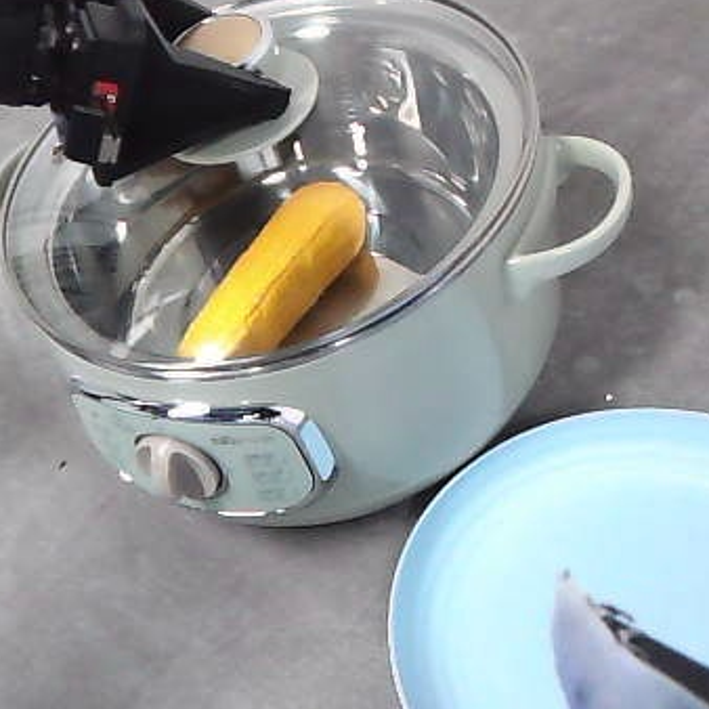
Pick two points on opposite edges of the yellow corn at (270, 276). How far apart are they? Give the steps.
Real span ≈ 4.2 cm
Endpoints: (243, 251), (308, 311)
Span in pixels = sqrt((308 - 243)^2 + (311 - 251)^2) = 88 px
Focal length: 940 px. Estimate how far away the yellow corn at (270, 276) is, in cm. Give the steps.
Depth = focal length * real span / span in pixels = 940 * 4.2 / 88 = 44.9 cm
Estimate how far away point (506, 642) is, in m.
0.404
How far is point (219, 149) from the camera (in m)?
0.388
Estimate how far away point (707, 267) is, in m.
0.488
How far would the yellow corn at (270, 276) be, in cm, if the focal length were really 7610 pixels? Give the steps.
Depth = focal length * real span / span in pixels = 7610 * 4.2 / 88 = 363.2 cm
